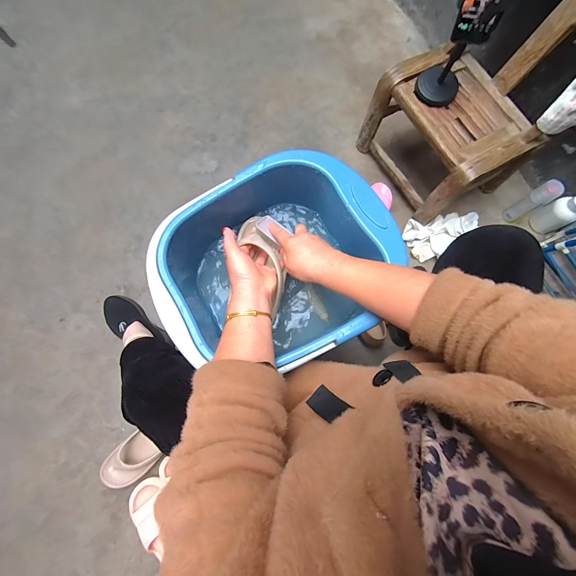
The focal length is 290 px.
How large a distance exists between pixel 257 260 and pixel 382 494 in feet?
1.36

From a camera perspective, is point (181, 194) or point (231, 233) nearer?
point (231, 233)

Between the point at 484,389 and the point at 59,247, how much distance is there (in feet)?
3.84

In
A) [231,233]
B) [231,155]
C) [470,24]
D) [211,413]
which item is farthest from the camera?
[231,155]

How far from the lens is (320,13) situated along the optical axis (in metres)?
1.16

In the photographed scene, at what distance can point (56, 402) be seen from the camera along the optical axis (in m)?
0.81

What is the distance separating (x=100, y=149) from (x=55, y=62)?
433 millimetres

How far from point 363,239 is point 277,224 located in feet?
0.53

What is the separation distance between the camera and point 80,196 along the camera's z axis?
993 mm

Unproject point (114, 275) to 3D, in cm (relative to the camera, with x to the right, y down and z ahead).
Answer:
(-54.9, -4.0, 90.1)

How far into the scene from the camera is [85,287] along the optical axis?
0.90 metres

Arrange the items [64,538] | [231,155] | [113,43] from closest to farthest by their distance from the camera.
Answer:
1. [64,538]
2. [231,155]
3. [113,43]

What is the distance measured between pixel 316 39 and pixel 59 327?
1.40m

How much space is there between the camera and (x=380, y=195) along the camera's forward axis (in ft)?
3.16

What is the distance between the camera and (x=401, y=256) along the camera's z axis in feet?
1.43

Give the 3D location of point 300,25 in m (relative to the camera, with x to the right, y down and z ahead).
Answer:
(0.049, -1.053, 1.143)

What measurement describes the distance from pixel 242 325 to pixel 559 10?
3.173 ft

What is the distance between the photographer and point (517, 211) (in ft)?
3.07

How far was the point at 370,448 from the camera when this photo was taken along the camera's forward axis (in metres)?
0.17

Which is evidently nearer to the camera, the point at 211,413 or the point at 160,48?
the point at 211,413

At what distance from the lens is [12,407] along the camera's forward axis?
2.741ft

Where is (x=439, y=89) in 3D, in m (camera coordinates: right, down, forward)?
(0.405, -0.529, 0.760)

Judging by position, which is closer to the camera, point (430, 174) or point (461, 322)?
point (461, 322)
